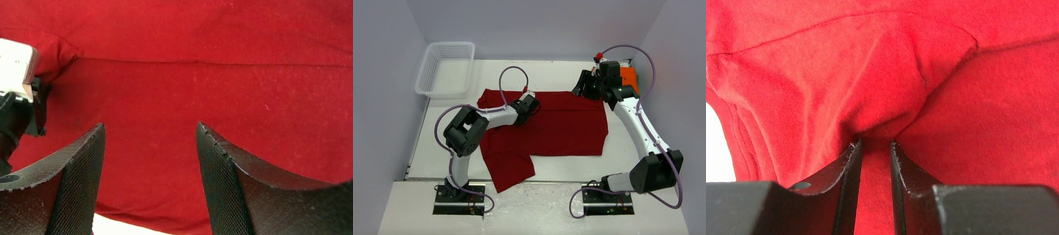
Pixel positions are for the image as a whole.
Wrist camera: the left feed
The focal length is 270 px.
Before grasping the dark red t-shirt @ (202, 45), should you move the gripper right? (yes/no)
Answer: Yes
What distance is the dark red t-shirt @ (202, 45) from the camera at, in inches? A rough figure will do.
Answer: 14
